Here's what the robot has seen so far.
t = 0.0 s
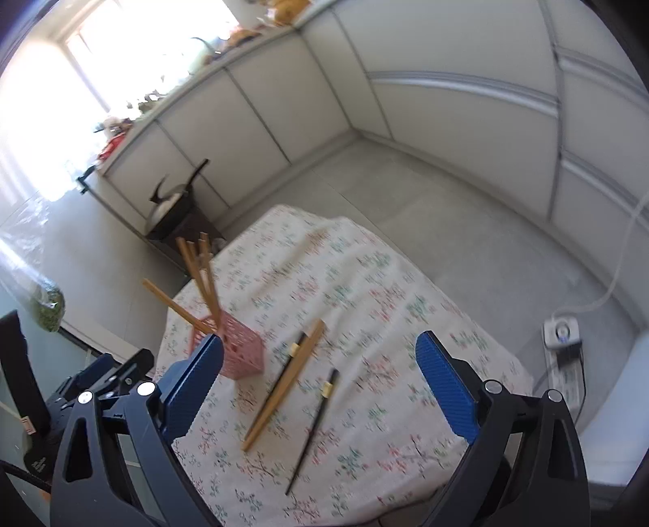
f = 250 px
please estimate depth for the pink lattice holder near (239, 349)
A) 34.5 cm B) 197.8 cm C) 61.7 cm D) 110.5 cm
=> A) 34.5 cm
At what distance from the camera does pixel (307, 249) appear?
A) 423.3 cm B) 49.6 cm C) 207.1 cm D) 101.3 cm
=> B) 49.6 cm
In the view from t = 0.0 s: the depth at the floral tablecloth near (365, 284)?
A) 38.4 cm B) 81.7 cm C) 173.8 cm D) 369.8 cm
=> A) 38.4 cm
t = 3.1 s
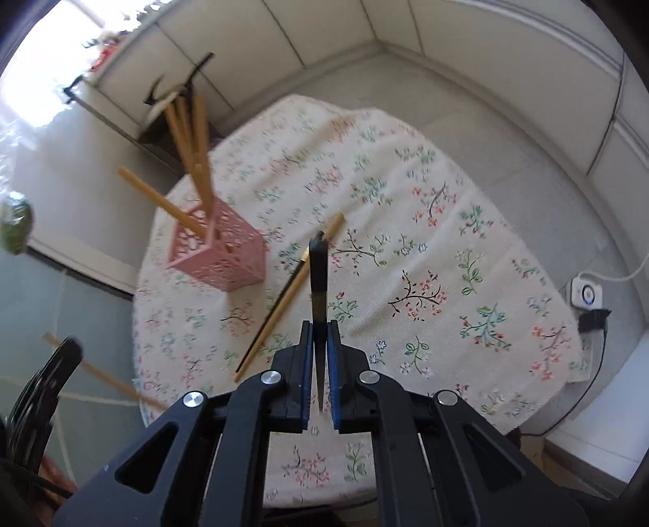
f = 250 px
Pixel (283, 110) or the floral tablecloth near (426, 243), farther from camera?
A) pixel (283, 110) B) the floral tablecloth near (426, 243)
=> A) pixel (283, 110)
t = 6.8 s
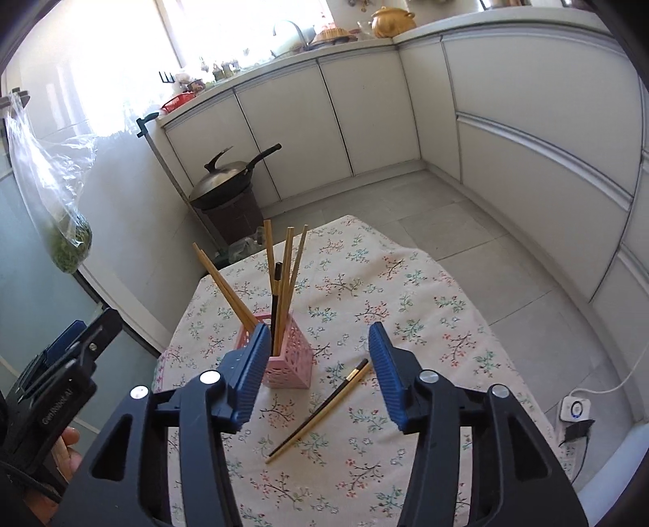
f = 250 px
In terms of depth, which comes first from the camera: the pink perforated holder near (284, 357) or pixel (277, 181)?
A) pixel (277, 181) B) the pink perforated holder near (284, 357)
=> B) the pink perforated holder near (284, 357)
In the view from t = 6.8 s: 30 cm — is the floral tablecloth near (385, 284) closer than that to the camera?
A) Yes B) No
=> B) No
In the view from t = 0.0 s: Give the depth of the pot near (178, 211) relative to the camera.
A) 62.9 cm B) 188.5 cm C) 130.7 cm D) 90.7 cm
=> D) 90.7 cm
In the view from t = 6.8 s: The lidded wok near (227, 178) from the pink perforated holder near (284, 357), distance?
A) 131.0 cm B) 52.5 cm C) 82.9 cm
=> C) 82.9 cm
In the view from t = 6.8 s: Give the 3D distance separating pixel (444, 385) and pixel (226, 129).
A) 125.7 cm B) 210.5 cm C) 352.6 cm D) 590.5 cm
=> A) 125.7 cm
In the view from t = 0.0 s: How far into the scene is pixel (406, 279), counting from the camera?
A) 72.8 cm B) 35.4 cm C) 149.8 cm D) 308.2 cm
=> B) 35.4 cm
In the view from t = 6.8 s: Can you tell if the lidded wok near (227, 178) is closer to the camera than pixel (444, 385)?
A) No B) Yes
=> A) No
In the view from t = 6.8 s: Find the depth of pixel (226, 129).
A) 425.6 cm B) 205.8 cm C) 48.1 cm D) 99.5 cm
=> D) 99.5 cm
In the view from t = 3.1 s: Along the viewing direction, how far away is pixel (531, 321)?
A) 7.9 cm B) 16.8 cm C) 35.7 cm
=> B) 16.8 cm
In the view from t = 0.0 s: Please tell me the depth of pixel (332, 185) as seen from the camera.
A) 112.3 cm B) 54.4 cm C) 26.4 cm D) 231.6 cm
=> A) 112.3 cm
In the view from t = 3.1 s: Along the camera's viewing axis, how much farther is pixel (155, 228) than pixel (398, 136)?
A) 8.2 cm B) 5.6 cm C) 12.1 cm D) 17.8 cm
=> D) 17.8 cm
